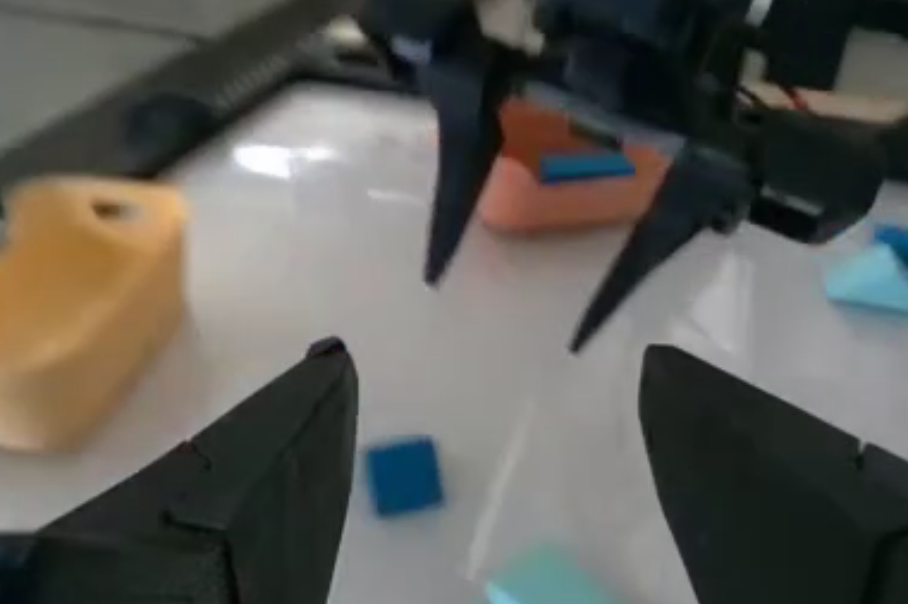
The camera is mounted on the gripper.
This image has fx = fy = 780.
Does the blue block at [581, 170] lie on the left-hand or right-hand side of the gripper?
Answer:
right
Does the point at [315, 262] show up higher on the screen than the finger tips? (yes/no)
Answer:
yes
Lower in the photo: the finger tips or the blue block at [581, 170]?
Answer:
the finger tips
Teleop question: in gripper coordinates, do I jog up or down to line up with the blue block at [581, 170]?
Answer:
down
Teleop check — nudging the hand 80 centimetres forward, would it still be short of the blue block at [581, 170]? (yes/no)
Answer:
no
